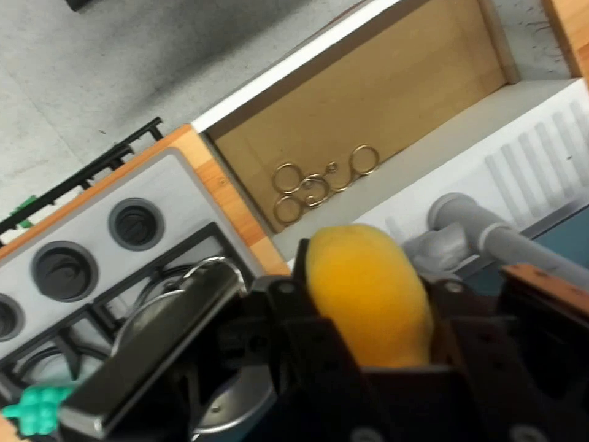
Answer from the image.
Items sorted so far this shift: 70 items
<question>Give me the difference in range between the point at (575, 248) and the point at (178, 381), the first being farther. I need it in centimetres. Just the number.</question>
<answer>32.5</answer>
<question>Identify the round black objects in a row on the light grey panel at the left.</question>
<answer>Stove control knobs</answer>
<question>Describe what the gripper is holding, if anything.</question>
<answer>The gripper is holding a soft, fuzzy yellow object with a rounded end.</answer>
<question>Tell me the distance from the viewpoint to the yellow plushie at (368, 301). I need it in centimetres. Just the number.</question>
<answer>13.4</answer>
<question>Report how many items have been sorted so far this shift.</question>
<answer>70 items have been sorted so far this shift.</answer>
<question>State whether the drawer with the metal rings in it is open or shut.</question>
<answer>Open</answer>
